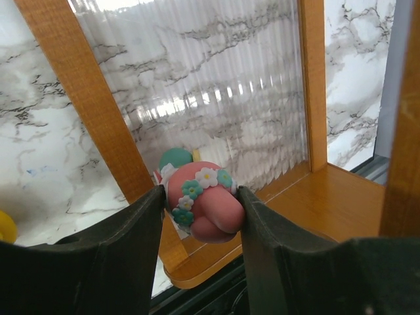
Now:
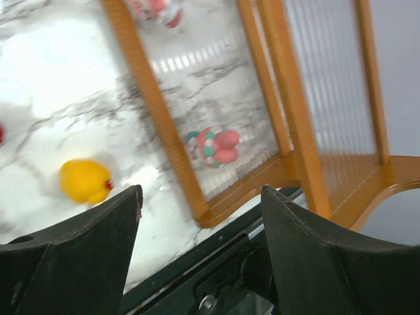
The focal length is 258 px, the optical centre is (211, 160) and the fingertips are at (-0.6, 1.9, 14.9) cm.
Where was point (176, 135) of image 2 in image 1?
[139, 157]
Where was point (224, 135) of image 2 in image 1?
[212, 200]
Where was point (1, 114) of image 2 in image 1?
out of view
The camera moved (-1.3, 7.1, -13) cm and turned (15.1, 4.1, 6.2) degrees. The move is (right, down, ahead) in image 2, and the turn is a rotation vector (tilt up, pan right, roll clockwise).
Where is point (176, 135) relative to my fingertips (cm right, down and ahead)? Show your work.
Same point in image 1: (139, 157)
Lens distortion: small
With the camera's turn undone = (139, 157) rotated by (-15.1, -4.1, -6.2) degrees = (119, 237)
Disparity in y = 237 - 135 = 102 px
Pixels from centre = 237 - 160 = 77 px
Depth = (focal length * move down - pixels from centre * move ahead) / disparity = (258 * 7.1 - 77 * (-13)) / 102 = (1831.8 - (-1001)) / 102 = 2832.8 / 102 = 27.8 cm
Right of the camera = (x - centre x) * depth / focal length = (176 - 211) * 27.8 / 258 = -3.8 cm
Down from the camera = (y - centre y) * depth / focal length = (135 - 160) * 27.8 / 258 = -2.7 cm
Offset = (right, down, depth) - fingertips = (-3.8, -2.7, 27.8) - (-0.6, 1.9, 14.9) = (-3.2, -4.6, 12.9) cm
Between the fingers? no
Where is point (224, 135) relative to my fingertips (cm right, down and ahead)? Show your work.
Same point in image 1: (212, 200)
Lens distortion: small
With the camera's turn undone = (212, 200) rotated by (-15.1, -4.1, -6.2) degrees = (201, 275)
Disparity in y = 275 - 135 = 140 px
Pixels from centre = 275 - 160 = 115 px
Depth = (focal length * move down - pixels from centre * move ahead) / disparity = (258 * 7.1 - 115 * (-13)) / 140 = (1831.8 - (-1495)) / 140 = 3326.8 / 140 = 23.8 cm
Right of the camera = (x - centre x) * depth / focal length = (224 - 211) * 23.8 / 258 = 1.2 cm
Down from the camera = (y - centre y) * depth / focal length = (135 - 160) * 23.8 / 258 = -2.3 cm
Offset = (right, down, depth) - fingertips = (1.2, -2.3, 23.8) - (-0.6, 1.9, 14.9) = (1.8, -4.2, 8.9) cm
Between the fingers? no
